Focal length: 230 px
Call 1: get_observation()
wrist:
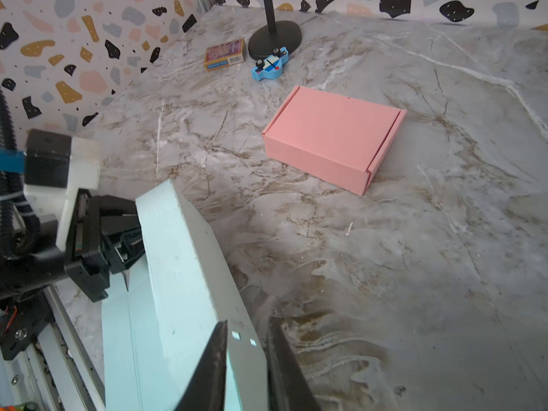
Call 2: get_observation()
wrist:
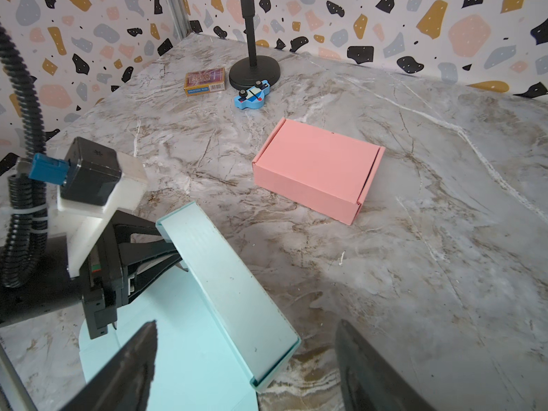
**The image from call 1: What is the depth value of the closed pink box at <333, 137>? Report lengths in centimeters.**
29.7 centimetres

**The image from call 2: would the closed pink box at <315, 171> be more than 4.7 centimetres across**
yes

